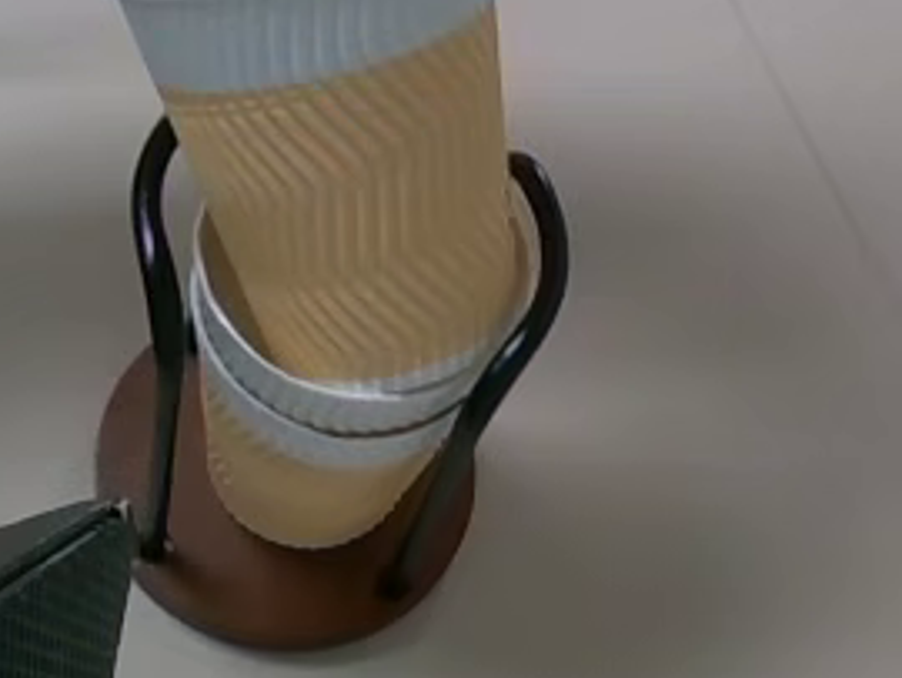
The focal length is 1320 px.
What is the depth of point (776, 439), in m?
0.41
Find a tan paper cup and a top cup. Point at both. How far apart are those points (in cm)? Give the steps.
Tan paper cup: at (298, 485), depth ≈ 29.2 cm
Top cup: at (315, 28), depth ≈ 21.1 cm
Offset across the image ≈ 7.9 cm
Depth offset = 29.2 − 21.1 = 8.1 cm
Total distance = √(offset across the image² + depth offset²) = √(7.9² + 8.1²) = 11.3 cm
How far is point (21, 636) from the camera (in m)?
0.08
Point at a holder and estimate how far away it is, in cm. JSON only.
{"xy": [232, 586], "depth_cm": 34.1}
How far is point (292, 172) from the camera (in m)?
0.23
